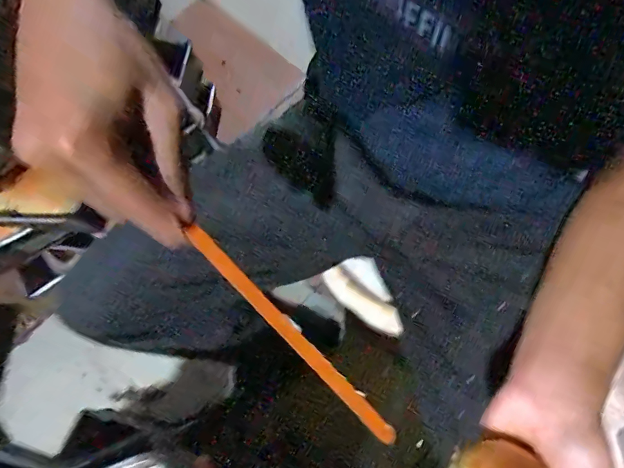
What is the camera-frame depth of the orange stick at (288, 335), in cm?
24.7
